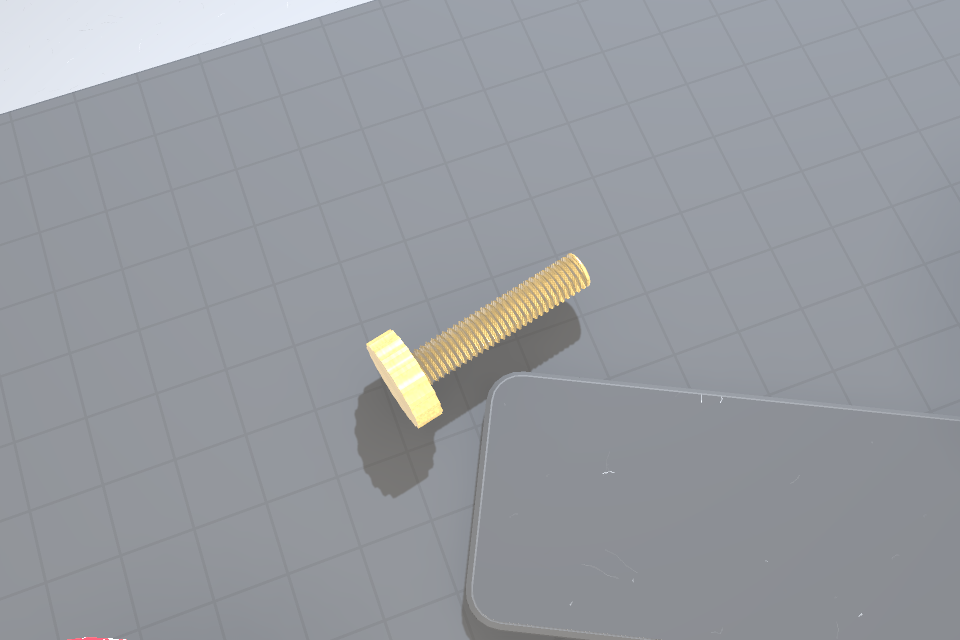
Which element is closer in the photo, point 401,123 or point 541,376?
point 541,376

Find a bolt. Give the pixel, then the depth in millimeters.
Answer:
(469, 337), 303 millimeters

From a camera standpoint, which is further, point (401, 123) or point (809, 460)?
point (401, 123)

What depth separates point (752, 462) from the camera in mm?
301

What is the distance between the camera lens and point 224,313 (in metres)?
0.325

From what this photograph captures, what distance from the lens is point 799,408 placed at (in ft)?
1.006

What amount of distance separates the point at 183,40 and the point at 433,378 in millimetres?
1073

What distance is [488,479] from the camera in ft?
0.981

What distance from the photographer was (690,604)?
0.287 meters

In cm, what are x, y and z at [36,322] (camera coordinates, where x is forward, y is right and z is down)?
(32.4, -13.8, 0.1)

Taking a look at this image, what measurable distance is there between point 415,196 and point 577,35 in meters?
0.083

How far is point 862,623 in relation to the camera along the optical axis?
0.938ft

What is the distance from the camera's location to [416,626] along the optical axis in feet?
0.962

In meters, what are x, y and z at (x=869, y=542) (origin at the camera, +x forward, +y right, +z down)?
(0.293, 0.109, 0.062)

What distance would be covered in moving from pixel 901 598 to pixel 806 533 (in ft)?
0.099

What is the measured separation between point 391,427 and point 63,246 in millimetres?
122

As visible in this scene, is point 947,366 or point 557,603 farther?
point 947,366

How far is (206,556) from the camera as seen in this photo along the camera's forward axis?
0.983 ft
